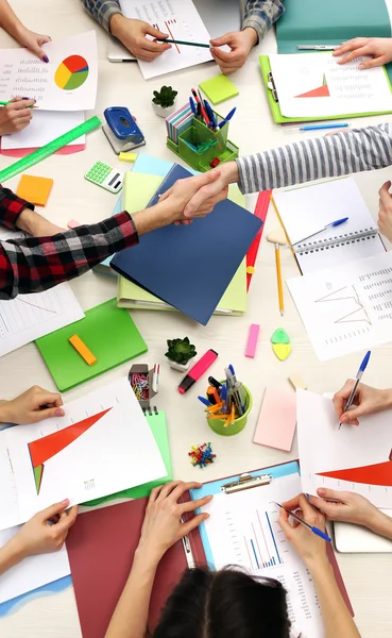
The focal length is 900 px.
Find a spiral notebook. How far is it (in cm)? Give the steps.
Position in the image: (323, 213)
Edge pixels: (273, 200), (385, 250)
Span in the image = √((385 − 273)² + (250 − 200)²) = 123 px
Actual span ≈ 27.1 cm
Distance = focal length × actual span ÷ span in the image = 900 × 27.1 ÷ 123 = 198.3 cm
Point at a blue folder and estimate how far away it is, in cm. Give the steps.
Position in the image: (191, 255)
Edge pixels: (142, 287), (253, 215)
Span in the image = √((253 − 142)² + (287 − 215)²) = 132 px
Actual span ≈ 27.8 cm
Distance = focal length × actual span ÷ span in the image = 900 × 27.8 ÷ 132 = 189.5 cm
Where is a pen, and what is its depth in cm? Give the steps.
Position in the image: (357, 382)
Edge pixels: (339, 429), (369, 350)
Span in the image = √((369 − 339)² + (429 − 350)²) = 85 px
Actual span ≈ 16.0 cm
Distance = focal length × actual span ÷ span in the image = 900 × 16.0 ÷ 85 = 169.4 cm
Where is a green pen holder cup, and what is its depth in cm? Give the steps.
Position in the image: (204, 145)
Edge pixels: (167, 145), (237, 147)
Span in the image = √((237 − 167)² + (147 − 145)²) = 70 px
Actual span ≈ 15.8 cm
Distance = focal length × actual span ÷ span in the image = 900 × 15.8 ÷ 70 = 203.1 cm
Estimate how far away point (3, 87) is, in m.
2.13
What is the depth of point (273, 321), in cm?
190.0
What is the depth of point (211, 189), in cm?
191.1
